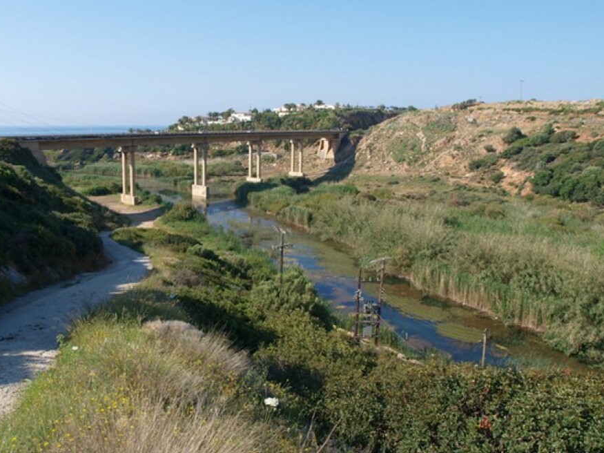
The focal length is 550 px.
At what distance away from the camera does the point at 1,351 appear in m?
11.3

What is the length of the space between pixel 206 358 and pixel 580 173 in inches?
2042

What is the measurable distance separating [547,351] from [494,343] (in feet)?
6.25

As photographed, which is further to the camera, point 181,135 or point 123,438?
point 181,135

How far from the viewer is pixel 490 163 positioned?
65804 millimetres

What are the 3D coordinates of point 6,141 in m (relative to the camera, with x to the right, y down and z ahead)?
(-24.99, -7.16, 44.75)

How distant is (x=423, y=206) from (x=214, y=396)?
114 ft

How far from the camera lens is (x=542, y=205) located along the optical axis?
153 ft

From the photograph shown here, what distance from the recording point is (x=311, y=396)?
1136 centimetres

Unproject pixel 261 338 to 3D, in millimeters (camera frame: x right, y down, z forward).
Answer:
(-1162, 3213, 15739)

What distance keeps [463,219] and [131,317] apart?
100.0ft

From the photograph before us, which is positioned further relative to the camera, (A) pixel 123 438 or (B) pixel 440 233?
(B) pixel 440 233

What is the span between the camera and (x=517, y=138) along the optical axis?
69.8 metres

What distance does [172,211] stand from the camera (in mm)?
44988

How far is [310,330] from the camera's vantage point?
1762 cm

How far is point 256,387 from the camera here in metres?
9.05

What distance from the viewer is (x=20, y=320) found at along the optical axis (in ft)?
47.5

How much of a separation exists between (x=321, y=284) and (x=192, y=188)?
133ft

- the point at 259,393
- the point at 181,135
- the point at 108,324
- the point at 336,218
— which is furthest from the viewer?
the point at 181,135

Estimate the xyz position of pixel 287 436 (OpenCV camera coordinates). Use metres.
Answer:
(-0.20, 2.90, 7.57)

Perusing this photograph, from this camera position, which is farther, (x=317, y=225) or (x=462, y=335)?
(x=317, y=225)

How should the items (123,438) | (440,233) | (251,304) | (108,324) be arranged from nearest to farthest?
1. (123,438)
2. (108,324)
3. (251,304)
4. (440,233)

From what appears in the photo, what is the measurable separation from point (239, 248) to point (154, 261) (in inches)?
350
